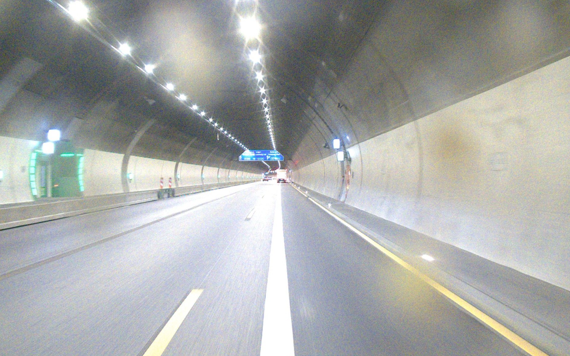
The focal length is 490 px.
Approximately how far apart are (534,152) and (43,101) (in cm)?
2251

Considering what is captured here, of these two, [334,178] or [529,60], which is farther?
[334,178]

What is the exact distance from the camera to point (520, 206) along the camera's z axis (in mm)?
8160

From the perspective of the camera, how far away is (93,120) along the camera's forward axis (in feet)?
99.9

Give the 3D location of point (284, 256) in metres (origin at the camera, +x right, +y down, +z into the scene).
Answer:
(-0.01, 1.46, 9.61)

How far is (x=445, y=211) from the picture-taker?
1158cm

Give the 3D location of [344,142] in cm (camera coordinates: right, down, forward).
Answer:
(347, -198, 2862)

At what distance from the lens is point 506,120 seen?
343 inches

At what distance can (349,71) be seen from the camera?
18.0 m

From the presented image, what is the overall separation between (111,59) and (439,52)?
19.3m

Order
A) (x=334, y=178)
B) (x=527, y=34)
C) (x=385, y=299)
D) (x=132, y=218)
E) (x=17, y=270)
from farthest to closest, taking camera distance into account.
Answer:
(x=334, y=178), (x=132, y=218), (x=17, y=270), (x=527, y=34), (x=385, y=299)

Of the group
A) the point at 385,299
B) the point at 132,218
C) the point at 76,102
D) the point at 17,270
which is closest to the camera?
the point at 385,299

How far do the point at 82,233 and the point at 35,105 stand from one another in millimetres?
13513

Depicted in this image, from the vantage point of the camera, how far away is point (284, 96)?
113 feet

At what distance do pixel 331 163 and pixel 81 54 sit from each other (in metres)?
20.6

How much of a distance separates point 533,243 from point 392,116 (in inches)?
361

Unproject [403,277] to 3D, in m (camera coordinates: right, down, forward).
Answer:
(1.86, 1.49, 7.70)

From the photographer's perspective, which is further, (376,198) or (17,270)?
(376,198)

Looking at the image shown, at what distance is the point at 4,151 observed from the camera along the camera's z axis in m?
22.7

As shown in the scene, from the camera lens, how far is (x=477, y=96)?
31.5 ft

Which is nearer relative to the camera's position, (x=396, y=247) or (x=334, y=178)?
(x=396, y=247)

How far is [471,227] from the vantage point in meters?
9.90

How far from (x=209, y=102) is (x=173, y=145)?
10730mm
